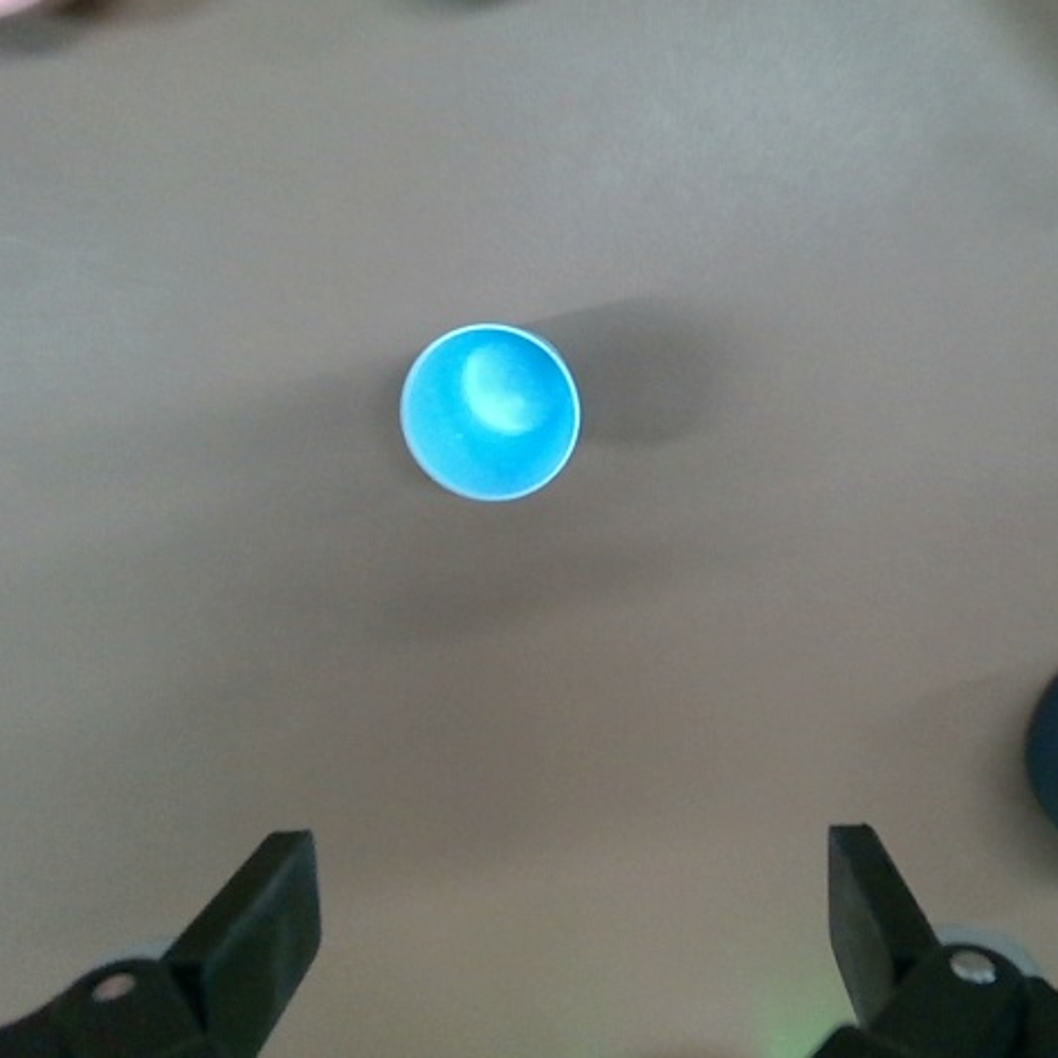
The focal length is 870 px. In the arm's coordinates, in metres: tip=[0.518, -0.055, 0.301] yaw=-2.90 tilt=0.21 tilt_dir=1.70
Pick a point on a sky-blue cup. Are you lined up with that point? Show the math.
Sky-blue cup: at (490, 396)
Going straight down, the gripper lands at: (620, 446)
Offset right in the picture ≈ -0.065 m
Offset up in the picture ≈ 0.029 m
Picture right, in the arm's axes = (cos(yaw), sin(yaw)) = (cos(-2.90), sin(-2.90)) = (-0.971, -0.239)
Picture up, in the arm's axes = (-sin(yaw), cos(yaw)) = (0.239, -0.971)
Move = offset right × picture right + offset up × picture up = -0.065 × (-0.971, -0.239) + 0.029 × (0.239, -0.971) = (0.070, -0.013) m
New position = tip + move = (0.518, -0.055) + (0.070, -0.013) = (0.588, -0.068) m
Distance to move = √(0.070² + (-0.013)²) = 0.071 m
Lined up (within 0.02 m)? 0.071 ≥ 0.02, so no
